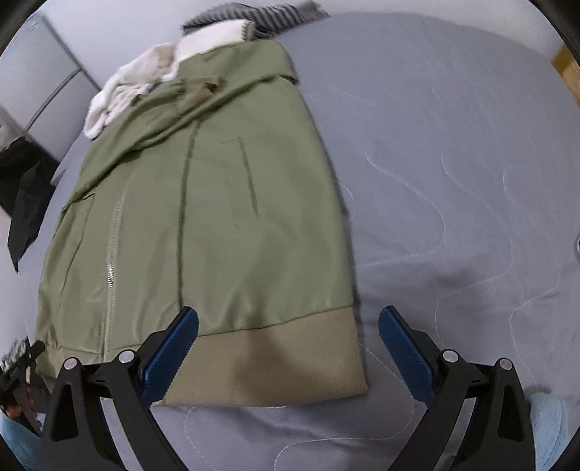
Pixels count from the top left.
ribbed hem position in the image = (273,363)
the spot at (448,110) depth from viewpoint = 19.6 centimetres
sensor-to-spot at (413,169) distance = 17.8 centimetres
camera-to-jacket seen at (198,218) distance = 20.3 centimetres
